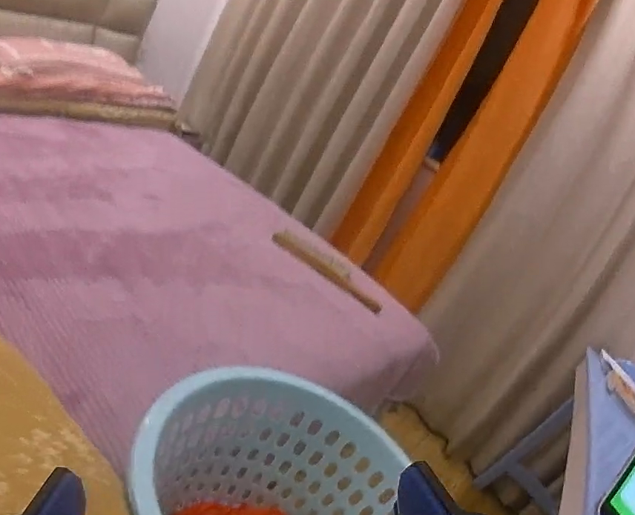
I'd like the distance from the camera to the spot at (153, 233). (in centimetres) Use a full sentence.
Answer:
The spot at (153, 233) lies at roughly 92.4 centimetres from the camera.
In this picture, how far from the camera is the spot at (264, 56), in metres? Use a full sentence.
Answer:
The spot at (264, 56) has a depth from the camera of 2.226 metres.
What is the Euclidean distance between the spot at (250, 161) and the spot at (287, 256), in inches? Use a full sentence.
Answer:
The actual distance between the spot at (250, 161) and the spot at (287, 256) is close to 50.0 inches.
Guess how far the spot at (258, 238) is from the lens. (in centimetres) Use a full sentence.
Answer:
The spot at (258, 238) sits 118.9 centimetres from the camera.
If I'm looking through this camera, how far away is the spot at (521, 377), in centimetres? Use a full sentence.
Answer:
The spot at (521, 377) lies at roughly 157.9 centimetres from the camera.
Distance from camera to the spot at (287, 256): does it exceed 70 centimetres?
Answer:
Yes
